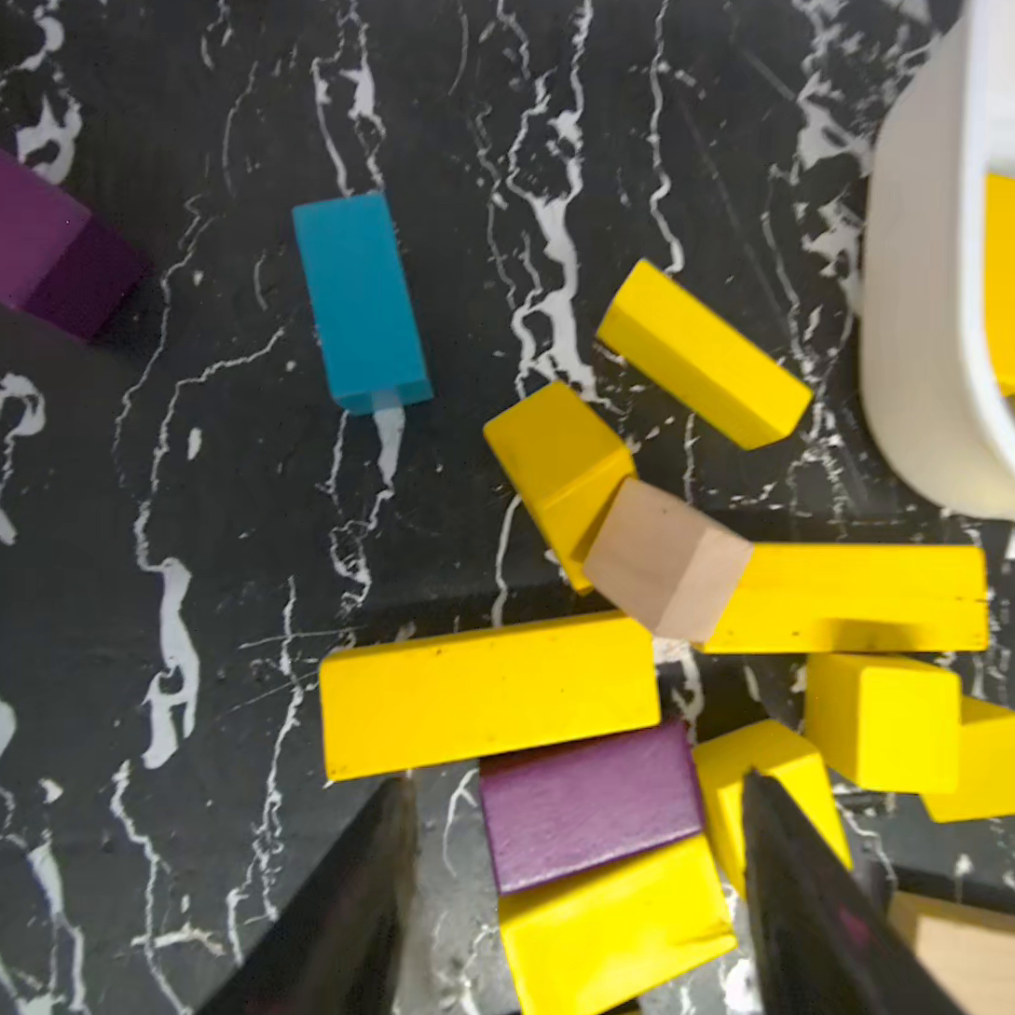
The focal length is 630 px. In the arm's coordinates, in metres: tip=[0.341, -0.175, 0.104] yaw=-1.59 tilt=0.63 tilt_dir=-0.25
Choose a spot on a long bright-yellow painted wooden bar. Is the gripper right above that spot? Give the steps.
Long bright-yellow painted wooden bar: pixel (488, 691)
Going straight down, the gripper lands at: (537, 697)
Offset right in the picture ≈ -0.013 m
Offset up in the picture ≈ 0.002 m
Picture right, in the arm's axes = (cos(yaw), sin(yaw)) = (cos(-1.59), sin(-1.59)) = (-0.019, -1.000)
Picture up, in the arm's axes = (-sin(yaw), cos(yaw)) = (1.000, -0.019)
Move = offset right · picture right + offset up · picture up = -0.013 · (-0.019, -1.000) + 0.002 · (1.000, -0.019) = (0.002, 0.013) m
New position = tip + move = (0.341, -0.175) + (0.002, 0.013) = (0.343, -0.162) m
Distance to move = √(0.002² + 0.013²) = 0.013 m
Lined up (within 0.02 m)? 0.013 < 0.02, so yes
